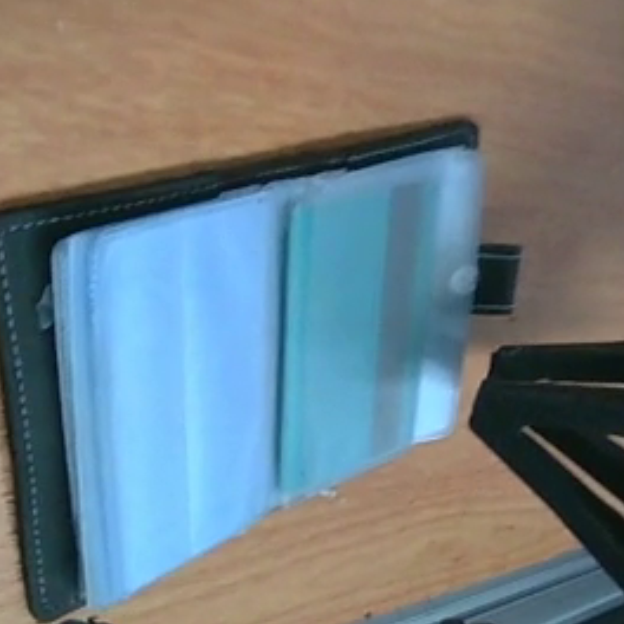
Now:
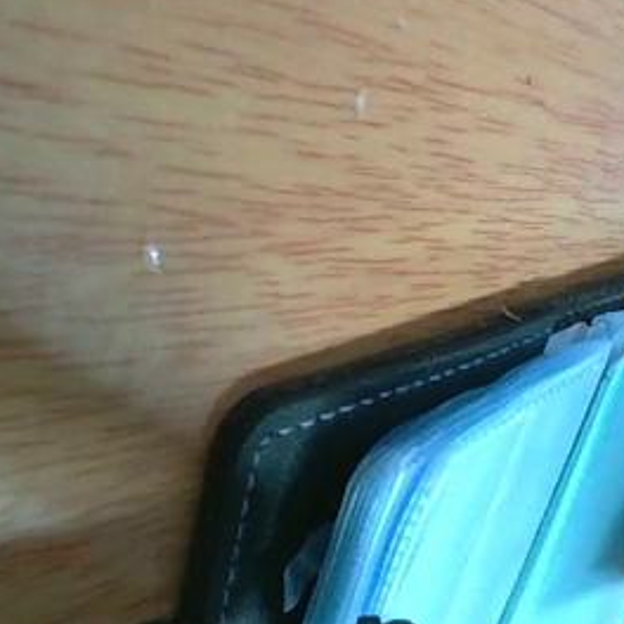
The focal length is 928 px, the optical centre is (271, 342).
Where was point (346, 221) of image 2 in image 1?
[69, 84]
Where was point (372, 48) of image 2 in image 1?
[59, 2]
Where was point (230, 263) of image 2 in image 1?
[3, 96]
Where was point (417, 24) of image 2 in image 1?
out of view
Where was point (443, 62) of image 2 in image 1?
[108, 10]
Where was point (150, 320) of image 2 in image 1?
out of view
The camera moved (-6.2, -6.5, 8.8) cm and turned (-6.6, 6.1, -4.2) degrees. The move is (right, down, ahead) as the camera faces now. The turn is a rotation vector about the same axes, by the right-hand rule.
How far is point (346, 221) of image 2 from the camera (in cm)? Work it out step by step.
In image 1: (69, 84)
Lens distortion: small
With the camera's turn undone = (69, 84) rotated by (6.6, -6.1, 4.2) degrees = (-23, -64)
Parallax in x = -23 - 346 = -369 px
Pixels from centre = -23 - 271 = -294 px
Depth = (focal length × move right - pixels from centre × move ahead) / parallax = (928 × (-6.2) - (-294) × 8.8) / (-369) = (-5753.6 - (-2587.2)) / (-369) = -3166.4 / (-369) = 8.6 cm
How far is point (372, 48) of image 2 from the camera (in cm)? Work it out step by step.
In image 1: (59, 2)
Lens distortion: small
With the camera's turn undone = (59, 2) rotated by (6.6, -6.1, 4.2) degrees = (-30, -158)
Parallax in x = -30 - 372 = -402 px
Pixels from centre = -30 - 271 = -301 px
Depth = (focal length × move right - pixels from centre × move ahead) / parallax = (928 × (-6.2) - (-301) × 8.8) / (-402) = (-5753.6 - (-2648.8)) / (-402) = -3104.8 / (-402) = 7.7 cm
